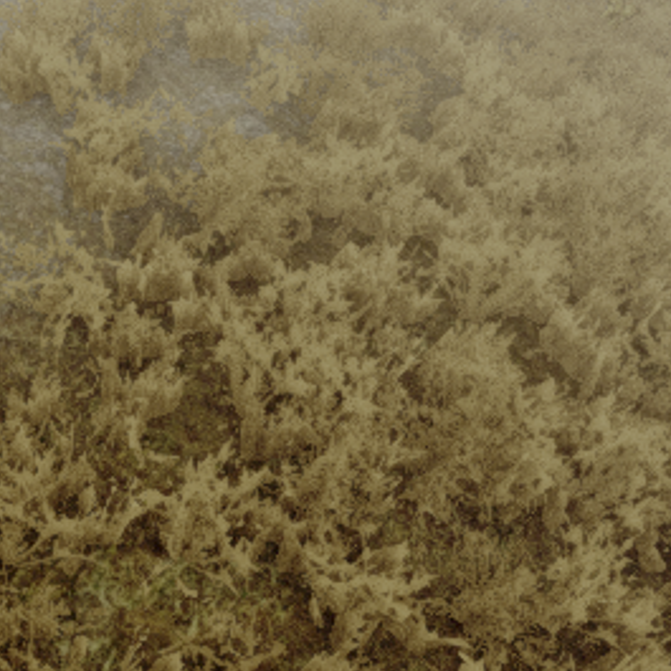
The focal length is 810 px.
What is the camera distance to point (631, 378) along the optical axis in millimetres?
4707

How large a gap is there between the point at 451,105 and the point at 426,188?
0.88 metres

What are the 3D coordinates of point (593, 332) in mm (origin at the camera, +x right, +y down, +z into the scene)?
(1428, -46, 4773)

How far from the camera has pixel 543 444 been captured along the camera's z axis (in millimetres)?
4175

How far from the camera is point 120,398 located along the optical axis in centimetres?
384

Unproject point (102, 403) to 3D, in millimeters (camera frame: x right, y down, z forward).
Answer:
(-1134, 315, 3872)

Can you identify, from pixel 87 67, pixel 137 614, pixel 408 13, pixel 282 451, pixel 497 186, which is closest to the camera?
pixel 137 614

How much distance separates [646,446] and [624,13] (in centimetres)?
444

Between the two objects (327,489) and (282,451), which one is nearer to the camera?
(327,489)

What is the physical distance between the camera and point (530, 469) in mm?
3897

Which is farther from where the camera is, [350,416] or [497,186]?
[497,186]

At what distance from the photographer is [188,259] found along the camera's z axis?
426 centimetres

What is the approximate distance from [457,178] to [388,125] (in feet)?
1.92

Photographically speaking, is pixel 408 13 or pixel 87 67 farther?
pixel 408 13

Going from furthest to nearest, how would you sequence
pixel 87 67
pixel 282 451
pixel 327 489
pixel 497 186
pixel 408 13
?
1. pixel 408 13
2. pixel 497 186
3. pixel 87 67
4. pixel 282 451
5. pixel 327 489

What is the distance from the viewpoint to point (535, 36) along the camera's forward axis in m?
7.13

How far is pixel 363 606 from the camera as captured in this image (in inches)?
138

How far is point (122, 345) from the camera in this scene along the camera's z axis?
13.2 ft

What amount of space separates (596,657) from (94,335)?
2.74 metres

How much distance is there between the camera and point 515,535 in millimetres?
4212

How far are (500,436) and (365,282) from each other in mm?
1192

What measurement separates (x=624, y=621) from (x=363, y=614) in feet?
3.60

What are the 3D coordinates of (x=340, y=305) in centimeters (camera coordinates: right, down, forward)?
(1, -18, 430)
